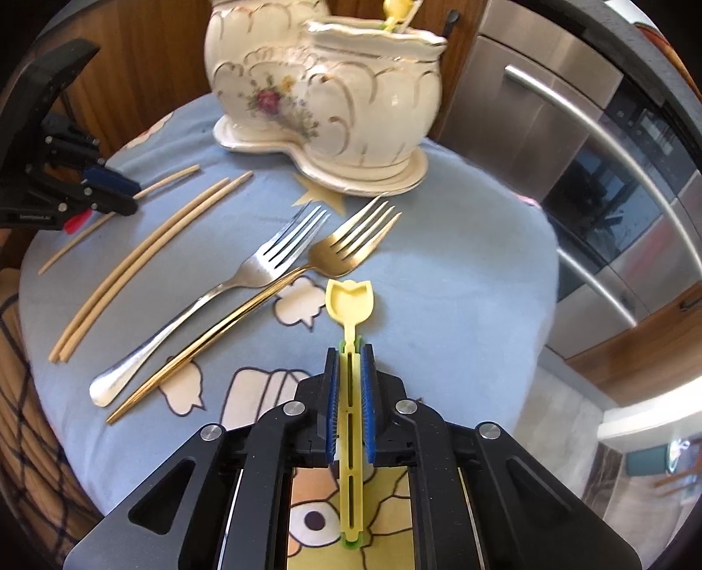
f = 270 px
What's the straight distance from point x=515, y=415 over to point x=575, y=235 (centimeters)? Around 41.7 centimetres, point to point.
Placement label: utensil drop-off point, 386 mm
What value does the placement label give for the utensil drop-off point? The placement label gives a value of 386 mm for the utensil drop-off point.
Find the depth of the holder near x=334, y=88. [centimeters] 10.7 centimetres.
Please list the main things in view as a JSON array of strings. ["silver fork", "gold fork", "wooden chopsticks", "yellow plastic utensil", "cream floral ceramic holder", "blue patterned tablecloth", "black robotic gripper", "oven"]
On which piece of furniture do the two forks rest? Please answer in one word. Table
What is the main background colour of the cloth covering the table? Light blue
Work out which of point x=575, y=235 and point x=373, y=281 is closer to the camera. Point x=373, y=281 is in front.
